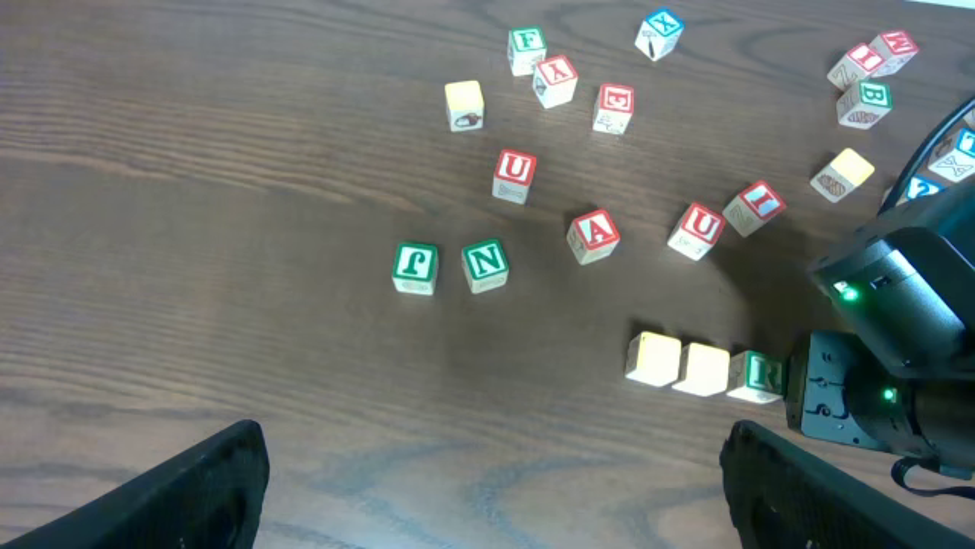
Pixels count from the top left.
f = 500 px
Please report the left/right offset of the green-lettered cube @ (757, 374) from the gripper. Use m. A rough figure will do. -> Looks like 0.19m right.
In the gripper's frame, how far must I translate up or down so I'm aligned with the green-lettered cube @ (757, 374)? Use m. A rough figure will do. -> Move the gripper 0.15m down.
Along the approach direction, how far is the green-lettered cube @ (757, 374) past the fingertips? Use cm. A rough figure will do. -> About 22cm, forward only.
